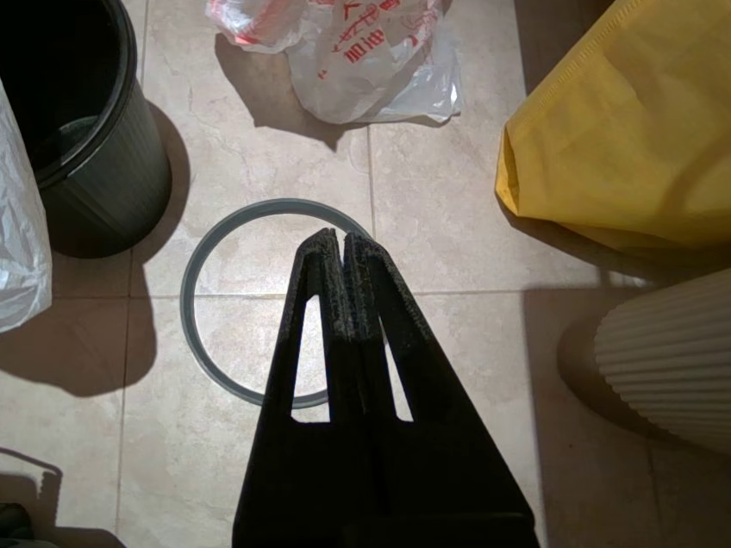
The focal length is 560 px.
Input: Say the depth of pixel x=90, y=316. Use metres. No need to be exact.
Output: Maybe 0.65 metres.
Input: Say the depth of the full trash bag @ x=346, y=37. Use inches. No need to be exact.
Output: The depth is 21 inches.
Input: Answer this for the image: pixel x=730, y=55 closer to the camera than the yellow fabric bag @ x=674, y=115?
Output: yes
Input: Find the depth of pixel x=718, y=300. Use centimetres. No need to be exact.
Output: Estimated at 46 centimetres.
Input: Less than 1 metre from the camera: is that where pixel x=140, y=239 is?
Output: yes
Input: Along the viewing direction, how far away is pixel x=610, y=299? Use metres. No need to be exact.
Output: Depth: 0.72 metres.
